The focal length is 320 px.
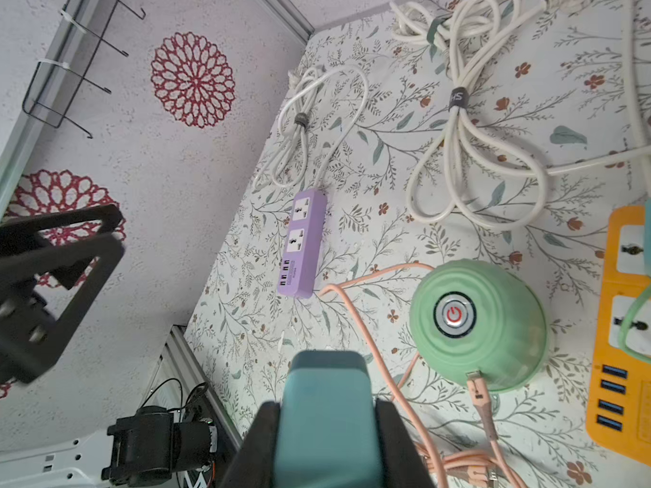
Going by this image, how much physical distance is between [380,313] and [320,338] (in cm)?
10.4

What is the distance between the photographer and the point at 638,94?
277mm

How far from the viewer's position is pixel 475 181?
1.170 feet

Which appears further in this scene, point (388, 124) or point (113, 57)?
point (113, 57)

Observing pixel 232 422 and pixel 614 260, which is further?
pixel 232 422

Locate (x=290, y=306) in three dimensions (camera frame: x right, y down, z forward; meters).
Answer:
(-0.055, 0.092, 0.509)

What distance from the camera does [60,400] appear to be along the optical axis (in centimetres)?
67.7

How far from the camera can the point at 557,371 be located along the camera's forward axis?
0.861 feet

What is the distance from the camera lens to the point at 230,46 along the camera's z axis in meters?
0.697

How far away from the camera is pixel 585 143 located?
0.293 m

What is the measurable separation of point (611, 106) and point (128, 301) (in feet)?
2.764

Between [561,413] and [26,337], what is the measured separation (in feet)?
1.210

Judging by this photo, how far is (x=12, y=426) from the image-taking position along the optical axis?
0.639 m

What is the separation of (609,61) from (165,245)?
777mm

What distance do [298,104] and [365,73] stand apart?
0.164 m

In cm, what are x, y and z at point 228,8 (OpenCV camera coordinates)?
(-20.6, -46.6, 67.4)

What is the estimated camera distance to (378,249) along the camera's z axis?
0.423 meters

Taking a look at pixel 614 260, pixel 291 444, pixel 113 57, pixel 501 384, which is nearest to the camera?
pixel 291 444

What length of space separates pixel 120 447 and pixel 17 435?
434 mm

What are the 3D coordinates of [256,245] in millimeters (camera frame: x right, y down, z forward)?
(-135, 3, 629)

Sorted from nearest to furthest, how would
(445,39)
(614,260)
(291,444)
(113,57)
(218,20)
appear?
1. (291,444)
2. (614,260)
3. (445,39)
4. (113,57)
5. (218,20)

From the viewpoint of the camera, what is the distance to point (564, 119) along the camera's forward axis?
1.023 feet

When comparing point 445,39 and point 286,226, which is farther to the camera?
point 286,226
